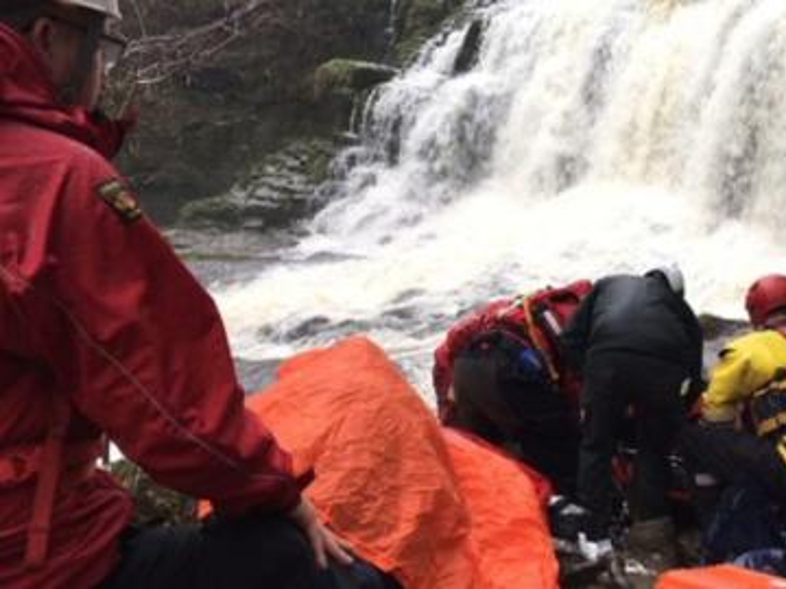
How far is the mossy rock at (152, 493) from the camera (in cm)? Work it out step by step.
Edges: (110, 466), (194, 517)
Real size ≈ 36.6 cm
Apparent size = √((194 − 110)² + (517 − 466)²) = 98 px
Focal length ≈ 1180 px
Distance = focal length × real size ÷ apparent size = 1180 × 36.6 ÷ 98 = 440.7 cm
